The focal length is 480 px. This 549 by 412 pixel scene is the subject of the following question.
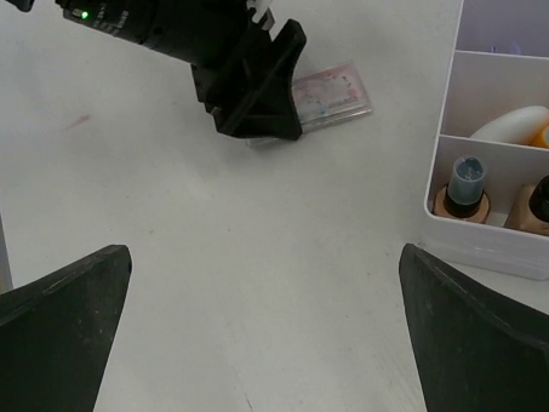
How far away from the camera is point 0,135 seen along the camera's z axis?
1.725ft

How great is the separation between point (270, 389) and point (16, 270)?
263mm

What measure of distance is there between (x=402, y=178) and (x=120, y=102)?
0.31 m

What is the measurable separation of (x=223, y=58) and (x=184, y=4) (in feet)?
0.16

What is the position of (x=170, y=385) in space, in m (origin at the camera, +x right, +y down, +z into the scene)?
(-0.078, 0.135, 0.355)

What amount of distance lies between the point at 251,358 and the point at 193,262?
0.10 meters

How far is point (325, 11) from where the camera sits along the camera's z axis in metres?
0.50

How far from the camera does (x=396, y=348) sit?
1.088ft

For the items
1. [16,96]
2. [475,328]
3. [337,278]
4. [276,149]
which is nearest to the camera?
[475,328]

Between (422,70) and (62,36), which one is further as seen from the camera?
(62,36)

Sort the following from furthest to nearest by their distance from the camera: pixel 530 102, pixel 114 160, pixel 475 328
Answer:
pixel 114 160 → pixel 530 102 → pixel 475 328

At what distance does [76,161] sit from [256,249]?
22.0cm

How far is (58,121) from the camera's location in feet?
1.69

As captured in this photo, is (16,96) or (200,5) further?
(16,96)

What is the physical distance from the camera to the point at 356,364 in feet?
1.09

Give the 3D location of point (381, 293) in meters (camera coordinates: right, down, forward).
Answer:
(0.080, 0.066, 0.352)

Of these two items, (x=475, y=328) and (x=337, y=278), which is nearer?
(x=475, y=328)

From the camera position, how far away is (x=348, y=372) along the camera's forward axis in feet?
1.09

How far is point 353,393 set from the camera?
1.064ft

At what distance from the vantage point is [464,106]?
1.071 feet

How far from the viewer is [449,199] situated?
0.30 m

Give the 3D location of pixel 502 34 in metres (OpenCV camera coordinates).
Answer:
(0.156, -0.117, 0.319)

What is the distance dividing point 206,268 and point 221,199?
0.212 feet
